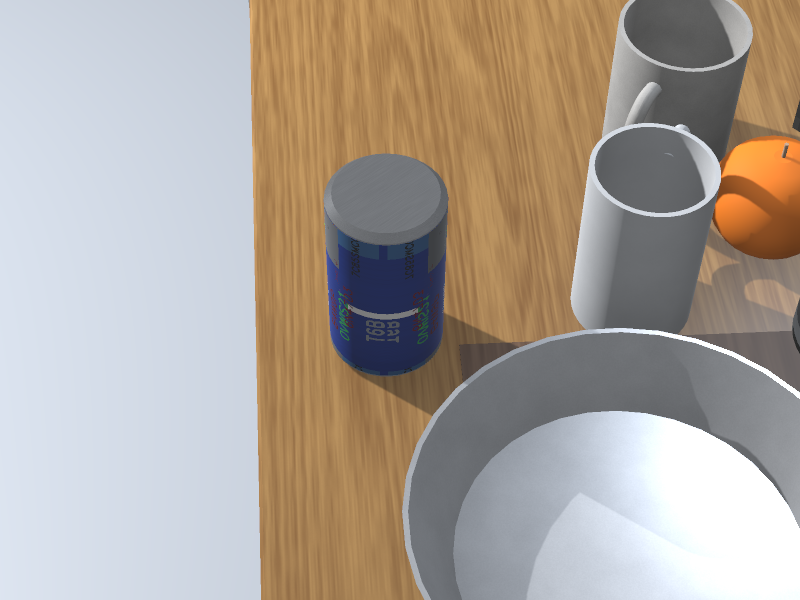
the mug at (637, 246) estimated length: 11.7 cm
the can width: 6.4 cm
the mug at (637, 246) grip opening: 6.9 cm
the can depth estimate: 80.8 cm
